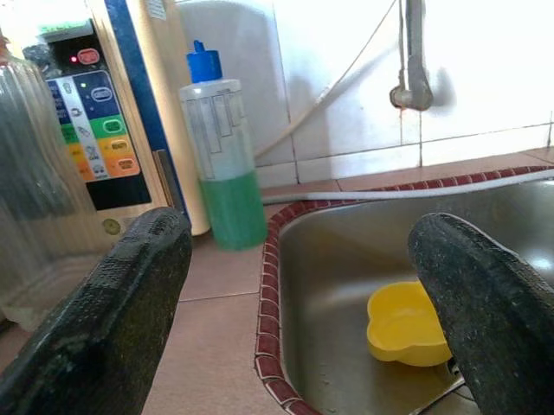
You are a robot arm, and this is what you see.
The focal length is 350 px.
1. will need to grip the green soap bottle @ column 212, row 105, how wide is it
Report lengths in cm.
I'd put it at 5.5 centimeters.
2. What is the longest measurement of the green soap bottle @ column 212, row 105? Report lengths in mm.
It comes to about 208 millimeters.
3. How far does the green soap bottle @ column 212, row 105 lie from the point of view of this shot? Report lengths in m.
It's about 0.315 meters away.
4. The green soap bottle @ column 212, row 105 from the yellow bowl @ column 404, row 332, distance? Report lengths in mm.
Around 320 millimeters, point to point.
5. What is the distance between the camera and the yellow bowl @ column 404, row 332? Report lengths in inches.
The depth is 15.5 inches.
